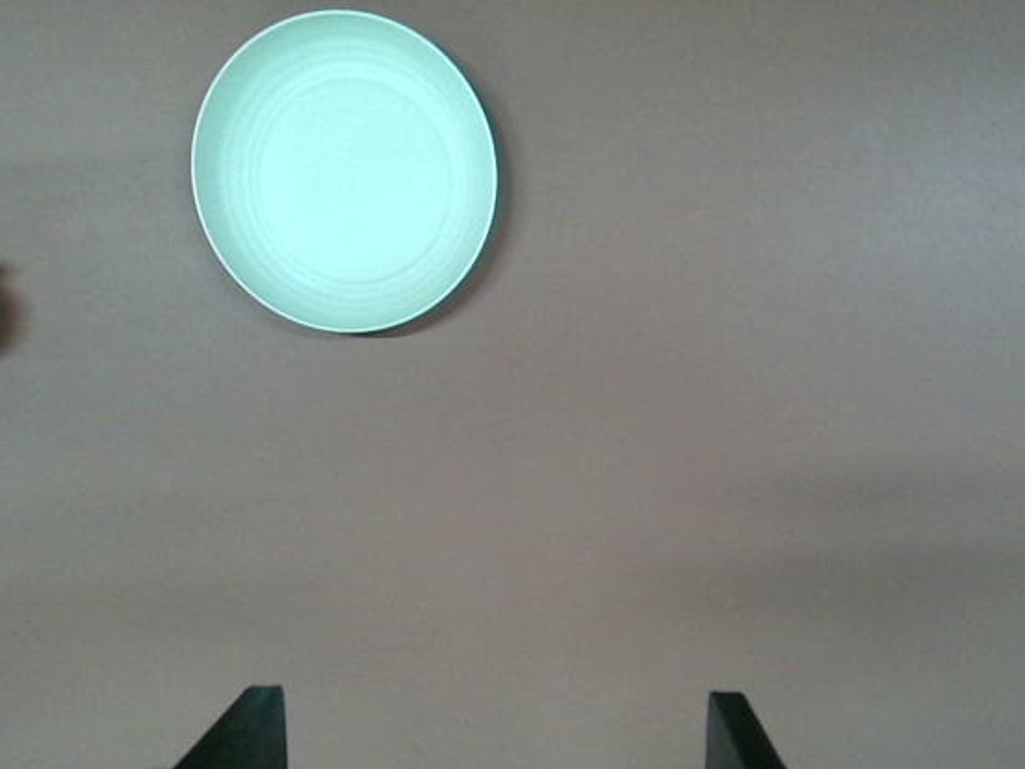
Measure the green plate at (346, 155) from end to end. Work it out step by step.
Actual span ~ 22.4 cm
Endpoints: (231, 58), (455, 283)
Span in pixels = sqrt((455 - 231)**2 + (283 - 58)**2) = 317 px
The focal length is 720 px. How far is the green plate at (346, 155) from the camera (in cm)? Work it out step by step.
Depth = focal length * actual span / span in pixels = 720 * 22.4 / 317 = 50.9 cm
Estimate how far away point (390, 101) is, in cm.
53.7
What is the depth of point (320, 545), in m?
0.61
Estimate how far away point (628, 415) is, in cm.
58.2
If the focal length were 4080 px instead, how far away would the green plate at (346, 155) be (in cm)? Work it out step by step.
Depth = focal length * actual span / span in pixels = 4080 * 22.4 / 317 = 288.3 cm
